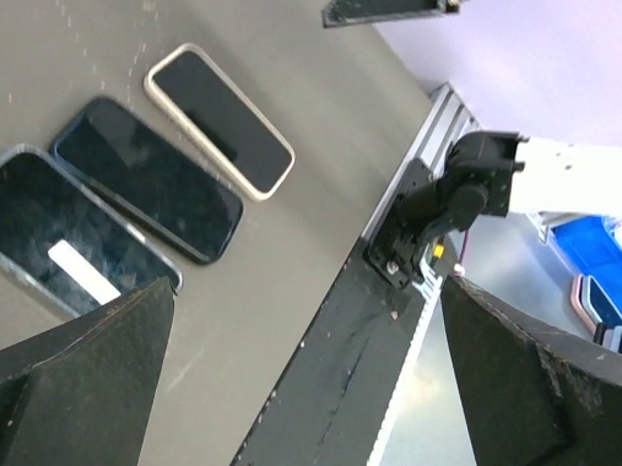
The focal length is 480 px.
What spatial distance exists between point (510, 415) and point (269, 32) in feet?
1.723

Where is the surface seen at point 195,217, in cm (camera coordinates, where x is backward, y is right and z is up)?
(-39.0, -9.4, 1.3)

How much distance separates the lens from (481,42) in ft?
2.349

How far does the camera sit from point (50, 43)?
1.203ft

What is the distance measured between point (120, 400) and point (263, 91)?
0.439m

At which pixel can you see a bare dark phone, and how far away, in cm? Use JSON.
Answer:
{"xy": [150, 178], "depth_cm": 37.4}

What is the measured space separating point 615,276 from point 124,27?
33.92 inches

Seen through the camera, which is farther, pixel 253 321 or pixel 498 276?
pixel 498 276

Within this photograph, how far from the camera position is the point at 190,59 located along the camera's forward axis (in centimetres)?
45.0

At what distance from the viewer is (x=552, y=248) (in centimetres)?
83.6

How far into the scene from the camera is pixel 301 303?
448 mm

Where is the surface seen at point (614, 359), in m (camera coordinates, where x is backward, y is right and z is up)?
(-0.084, 0.053, -0.022)

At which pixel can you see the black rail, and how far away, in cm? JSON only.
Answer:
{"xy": [357, 348], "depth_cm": 47.1}

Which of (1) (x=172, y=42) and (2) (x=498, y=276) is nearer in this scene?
(1) (x=172, y=42)

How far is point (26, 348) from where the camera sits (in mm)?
89

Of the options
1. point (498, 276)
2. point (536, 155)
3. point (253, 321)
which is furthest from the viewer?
point (498, 276)

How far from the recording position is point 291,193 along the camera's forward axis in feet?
1.588

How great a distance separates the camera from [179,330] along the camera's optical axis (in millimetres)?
363

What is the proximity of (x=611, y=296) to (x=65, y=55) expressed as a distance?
36.47 inches

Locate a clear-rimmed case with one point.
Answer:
(63,233)
